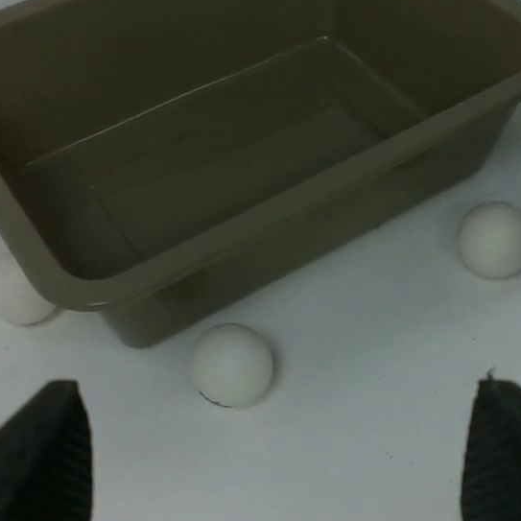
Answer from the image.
Query: How far should the jaws open to grab the table tennis ball near (231,361)?
Options: 4.0 centimetres | 6.1 centimetres
Result: 4.0 centimetres
Query: Depth reading at the table tennis ball near (231,361)?
Options: 41.2 centimetres | 75.1 centimetres
Result: 41.2 centimetres
